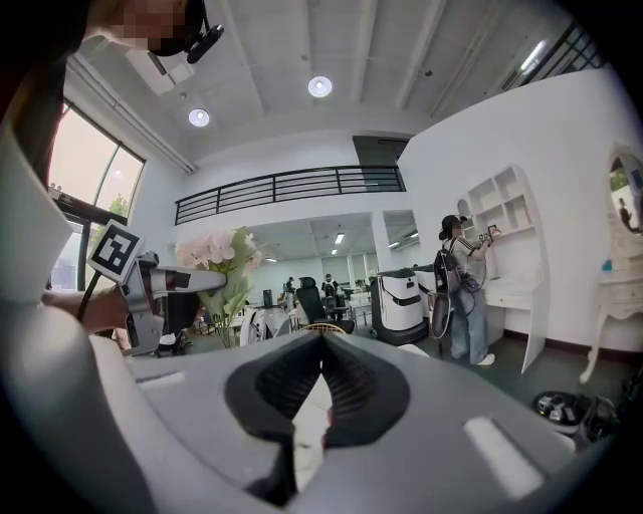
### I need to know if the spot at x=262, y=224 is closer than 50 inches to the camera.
Nope

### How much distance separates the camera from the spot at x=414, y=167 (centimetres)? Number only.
273.1

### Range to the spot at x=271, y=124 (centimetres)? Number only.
349.2

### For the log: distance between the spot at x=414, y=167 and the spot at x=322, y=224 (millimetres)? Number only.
2643

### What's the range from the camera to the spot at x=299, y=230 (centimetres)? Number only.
421.5

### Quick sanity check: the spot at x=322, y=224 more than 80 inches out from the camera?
Yep

